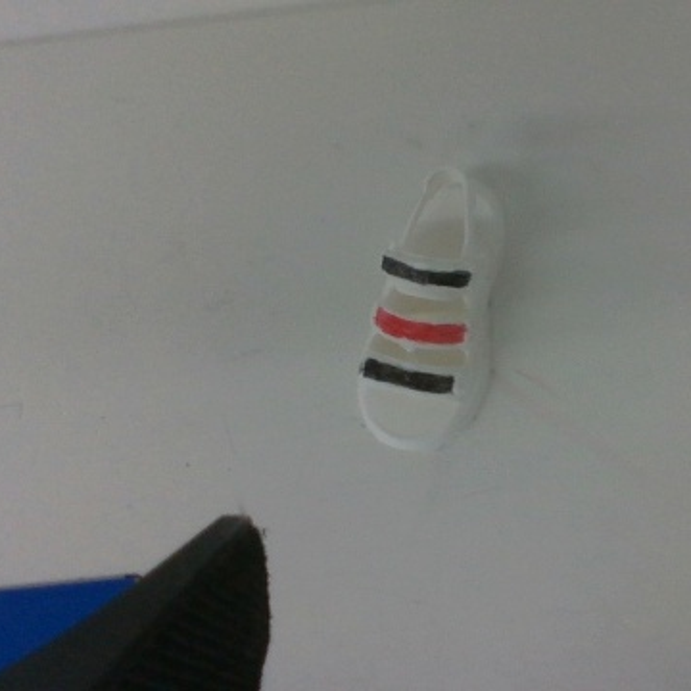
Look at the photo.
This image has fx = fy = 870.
Estimate depth: the shoe at (425, 336). I need it in mm. Answer: 363 mm
Is the shoe at (425, 336) sitting left or right of the fingertips? Answer: Left
